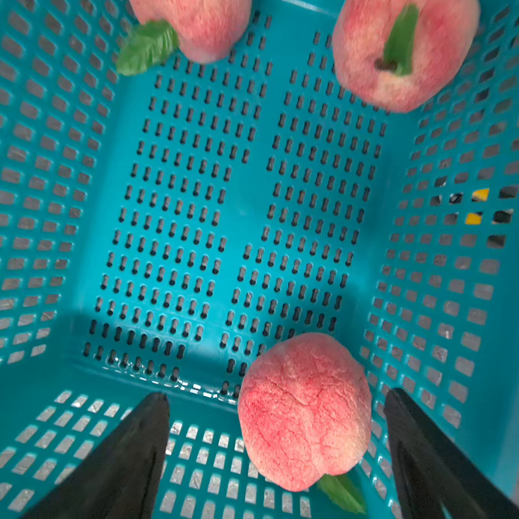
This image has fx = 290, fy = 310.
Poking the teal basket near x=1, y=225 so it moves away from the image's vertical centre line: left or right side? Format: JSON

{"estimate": "right"}

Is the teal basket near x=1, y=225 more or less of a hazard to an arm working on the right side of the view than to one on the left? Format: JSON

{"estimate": "less"}

